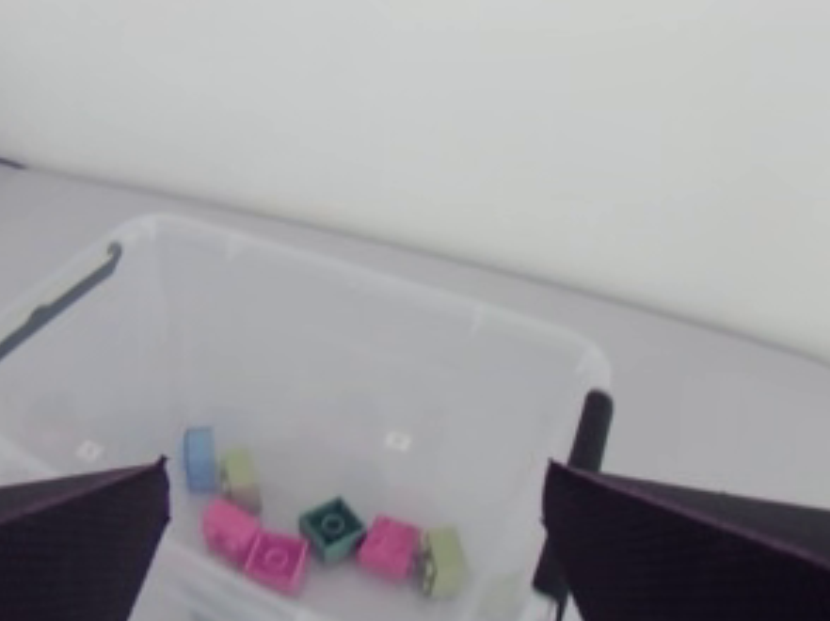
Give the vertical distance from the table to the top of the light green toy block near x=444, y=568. Measured up from the table, the highest point of the light green toy block near x=444, y=568 is at 1.4 in.
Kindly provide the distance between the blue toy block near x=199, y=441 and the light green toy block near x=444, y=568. The blue toy block near x=199, y=441 and the light green toy block near x=444, y=568 sit about 7.2 in from each other.
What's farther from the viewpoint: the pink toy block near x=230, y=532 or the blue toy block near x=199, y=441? Between the pink toy block near x=230, y=532 and the blue toy block near x=199, y=441, the more distant from the lens is the blue toy block.
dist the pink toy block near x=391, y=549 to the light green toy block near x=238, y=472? Between the pink toy block near x=391, y=549 and the light green toy block near x=238, y=472, the distance is 4.3 in.
